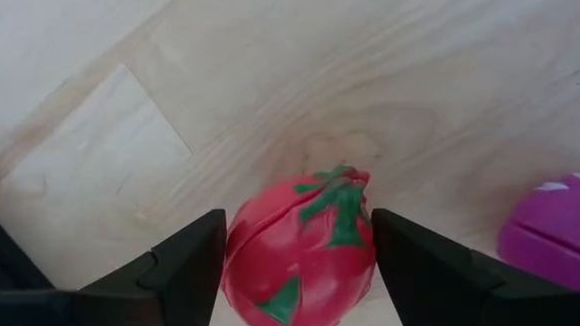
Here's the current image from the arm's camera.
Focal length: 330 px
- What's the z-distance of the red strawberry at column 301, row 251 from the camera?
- approx. 8.8 cm
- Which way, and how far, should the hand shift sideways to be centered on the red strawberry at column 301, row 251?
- left 0.2 cm
